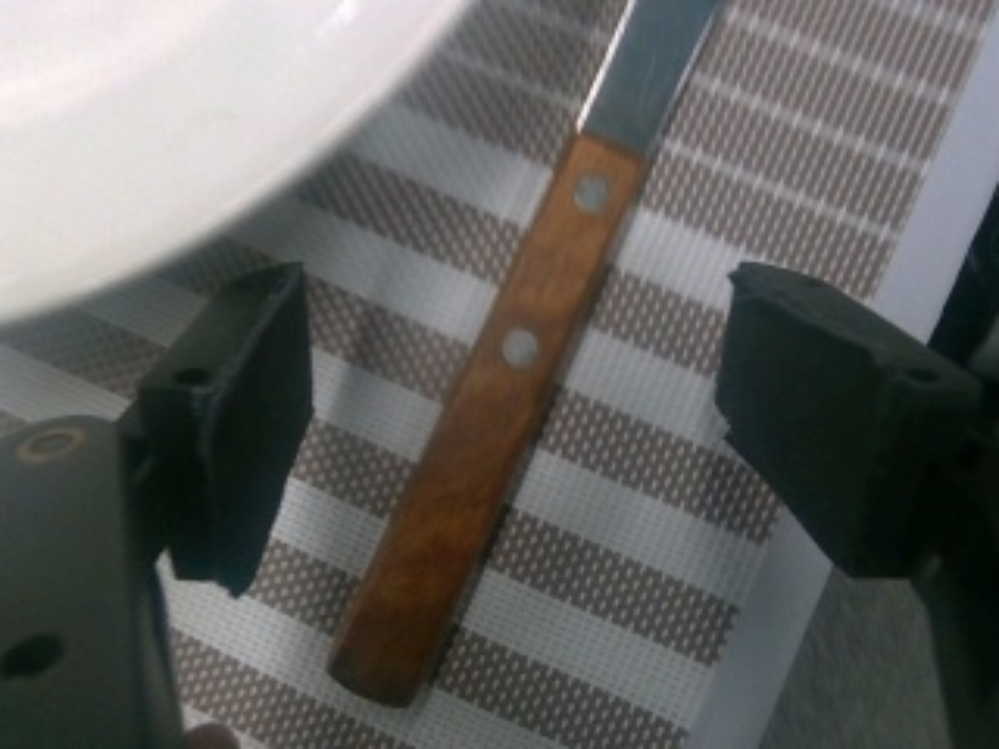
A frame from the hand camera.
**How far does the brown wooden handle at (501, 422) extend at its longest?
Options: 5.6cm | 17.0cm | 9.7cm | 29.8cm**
9.7cm

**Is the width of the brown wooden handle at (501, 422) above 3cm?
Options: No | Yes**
No

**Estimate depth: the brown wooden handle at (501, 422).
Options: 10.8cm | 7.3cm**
10.8cm

